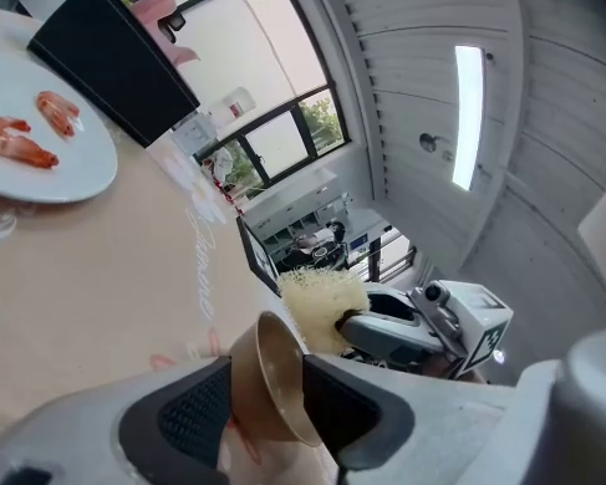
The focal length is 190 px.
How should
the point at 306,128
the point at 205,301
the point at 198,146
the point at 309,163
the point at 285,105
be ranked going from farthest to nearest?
the point at 309,163 > the point at 306,128 > the point at 285,105 > the point at 198,146 > the point at 205,301

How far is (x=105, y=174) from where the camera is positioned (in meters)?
0.093

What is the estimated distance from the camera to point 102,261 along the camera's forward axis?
0.238ft

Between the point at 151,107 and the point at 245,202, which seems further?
the point at 245,202

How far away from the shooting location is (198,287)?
6.29 inches

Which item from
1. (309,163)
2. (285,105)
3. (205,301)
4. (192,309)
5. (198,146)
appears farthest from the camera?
(309,163)

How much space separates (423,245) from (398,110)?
2.058 metres

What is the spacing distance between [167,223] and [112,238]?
0.081 m

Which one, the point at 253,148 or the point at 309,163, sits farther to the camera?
the point at 309,163

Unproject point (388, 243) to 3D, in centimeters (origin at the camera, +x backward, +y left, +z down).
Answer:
(-486.4, -225.6, -1.3)

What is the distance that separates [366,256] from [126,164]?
203.64 inches

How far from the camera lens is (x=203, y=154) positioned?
7.651 ft

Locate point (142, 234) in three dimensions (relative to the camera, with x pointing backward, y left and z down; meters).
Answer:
(-0.121, 0.130, -0.010)

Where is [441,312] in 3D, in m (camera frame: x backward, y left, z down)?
(-0.168, -0.145, 0.067)

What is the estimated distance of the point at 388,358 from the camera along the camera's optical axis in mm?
138

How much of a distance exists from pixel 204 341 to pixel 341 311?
11.2 centimetres

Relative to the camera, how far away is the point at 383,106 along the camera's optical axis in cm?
237.5

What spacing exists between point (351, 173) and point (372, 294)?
3393mm

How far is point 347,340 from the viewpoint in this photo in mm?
138

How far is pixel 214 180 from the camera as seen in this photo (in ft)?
7.702

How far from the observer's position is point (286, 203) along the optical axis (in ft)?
8.464

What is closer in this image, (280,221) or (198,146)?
(198,146)

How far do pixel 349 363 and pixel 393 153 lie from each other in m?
3.477
